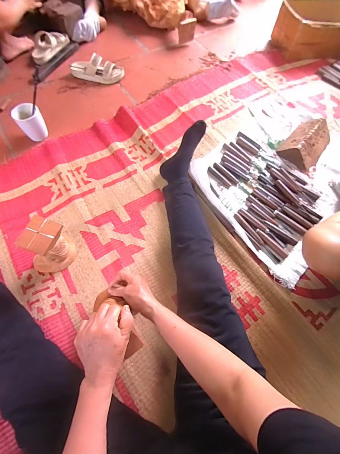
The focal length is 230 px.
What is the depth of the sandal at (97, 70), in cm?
98.6
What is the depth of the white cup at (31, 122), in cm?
81.8
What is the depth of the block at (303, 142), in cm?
83.7
